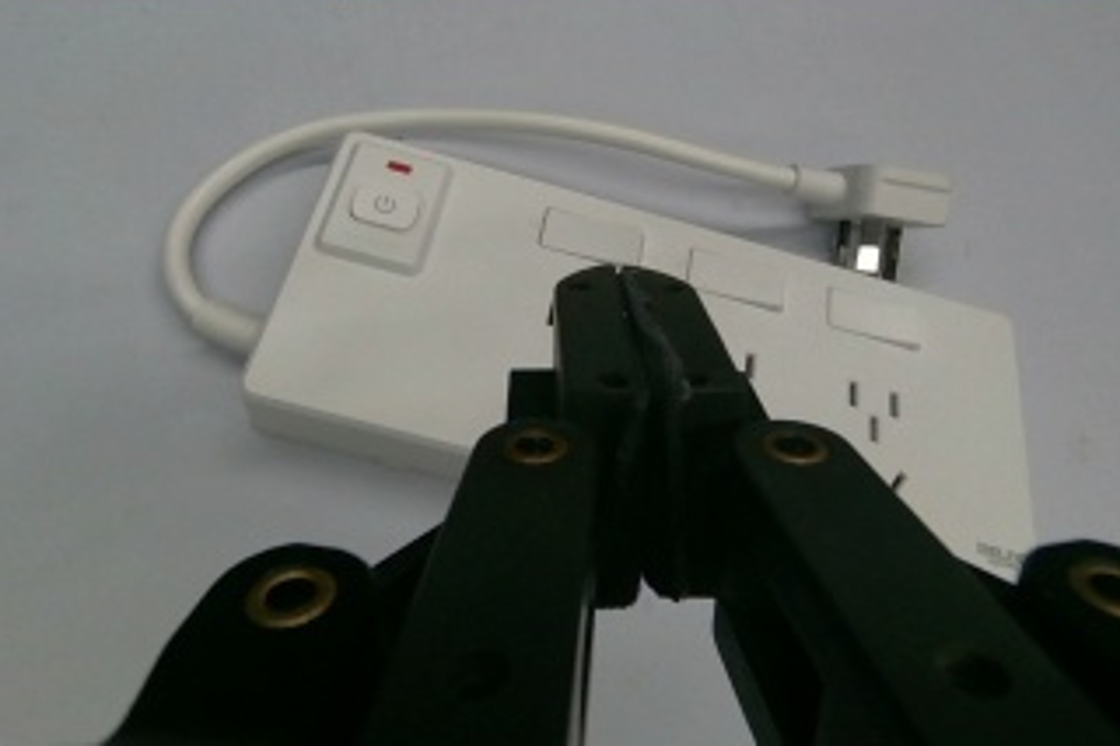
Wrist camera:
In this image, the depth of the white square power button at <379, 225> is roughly 20.5 cm.
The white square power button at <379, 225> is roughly 2.7 cm across.
